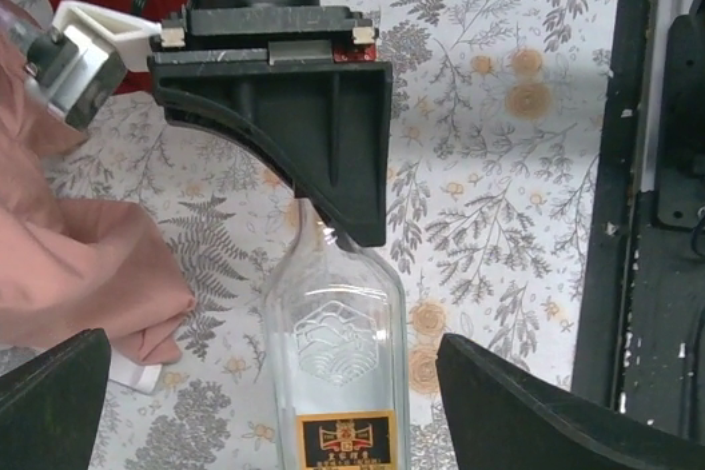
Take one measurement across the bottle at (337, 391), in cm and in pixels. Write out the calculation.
True size ~ 6.2 cm
Endpoints: (277, 394), (406, 389)
Apparent size = sqrt((406 - 277)**2 + (394 - 389)**2) = 129 px
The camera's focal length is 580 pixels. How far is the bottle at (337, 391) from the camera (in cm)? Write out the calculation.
Distance from the camera = focal length * true size / apparent size = 580 * 6.2 / 129 = 27.9 cm
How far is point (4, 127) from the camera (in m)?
0.483
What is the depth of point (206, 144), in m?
0.580
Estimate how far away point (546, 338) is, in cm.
45.6
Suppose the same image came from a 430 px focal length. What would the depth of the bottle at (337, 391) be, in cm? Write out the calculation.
Distance from the camera = focal length * true size / apparent size = 430 * 6.2 / 129 = 20.7 cm
